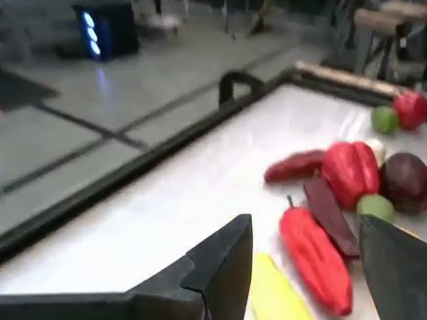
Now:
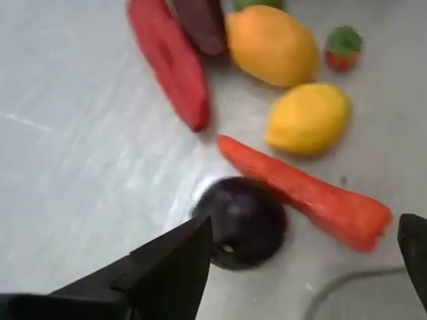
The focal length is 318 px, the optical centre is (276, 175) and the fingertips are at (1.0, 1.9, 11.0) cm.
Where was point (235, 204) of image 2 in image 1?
out of view
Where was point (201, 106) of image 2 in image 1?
[349, 292]
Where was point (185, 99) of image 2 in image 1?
[334, 285]
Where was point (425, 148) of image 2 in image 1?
out of view
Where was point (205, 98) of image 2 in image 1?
[352, 286]
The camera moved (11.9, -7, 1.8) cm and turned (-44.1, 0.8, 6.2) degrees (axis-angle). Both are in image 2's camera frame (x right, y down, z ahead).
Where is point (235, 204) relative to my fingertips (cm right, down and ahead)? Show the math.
Match in image 1: out of view, so can't triangulate
Depth: about 21.5 cm
Right of the camera = (x - centre x) * depth / focal length = (235 - 276) * 21.5 / 318 = -2.8 cm
Down from the camera = (y - centre y) * depth / focal length = (204 - 175) * 21.5 / 318 = 2.0 cm
From the fingertips = (right, down, depth) - fingertips = (-2.8, 2.0, 21.5) - (1.0, 1.9, 11.0) = (-3.8, 0.1, 10.5) cm
Between the fingers? no
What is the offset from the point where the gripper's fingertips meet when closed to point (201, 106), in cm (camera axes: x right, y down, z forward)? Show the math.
Match in image 1: (349, 292)
Lens distortion: small
Without the rotation = (349, 292) rotated by (44.1, -0.8, -6.2) degrees = (345, 25)
Parallax in x = 345 - 201 = 144 px
Pixels from centre = 345 - 276 = 69 px
Depth = (focal length * move right - pixels from centre * move ahead) / parallax = (318 * 11.9 - 69 * 1.8) / 144 = (3784.2 - 124.2) / 144 = 3660 / 144 = 25.4 cm
Right of the camera = (x - centre x) * depth / focal length = (201 - 276) * 25.4 / 318 = -6.0 cm
Down from the camera = (y - centre y) * depth / focal length = (106 - 175) * 25.4 / 318 = -5.5 cm
From the fingertips = (right, down, depth) - fingertips = (-6.0, -5.5, 25.4) - (1.0, 1.9, 11.0) = (-7.0, -7.4, 14.4) cm
Between the fingers? no
